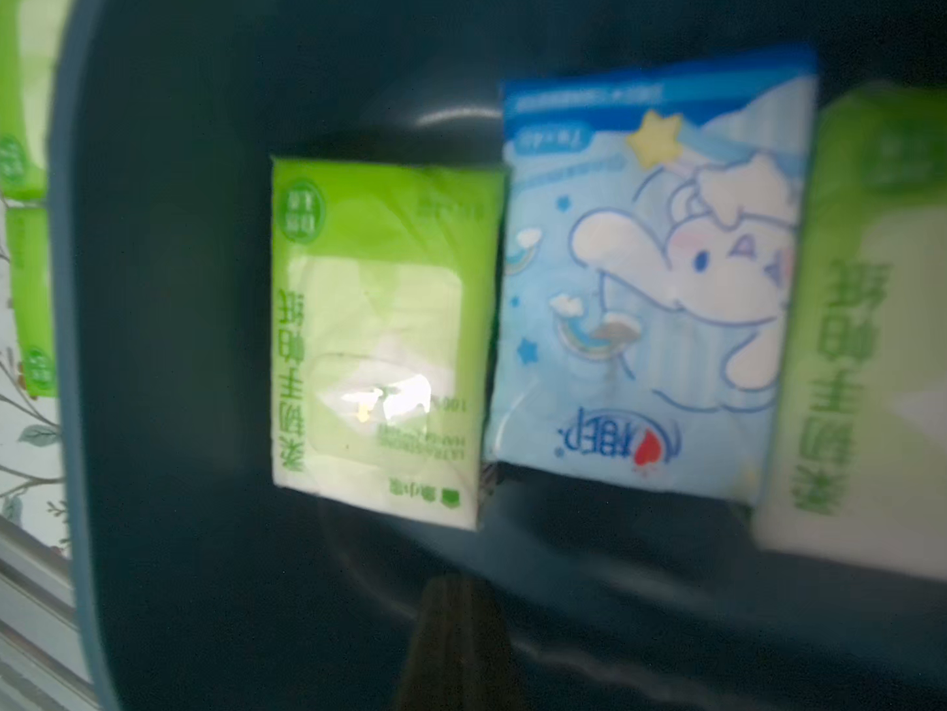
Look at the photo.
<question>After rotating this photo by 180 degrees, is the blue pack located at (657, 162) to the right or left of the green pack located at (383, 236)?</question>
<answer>Left.</answer>
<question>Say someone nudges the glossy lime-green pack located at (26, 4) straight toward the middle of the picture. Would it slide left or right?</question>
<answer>Right.</answer>
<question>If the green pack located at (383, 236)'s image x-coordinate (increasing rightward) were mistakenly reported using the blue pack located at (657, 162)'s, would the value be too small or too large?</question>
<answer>Too large.</answer>
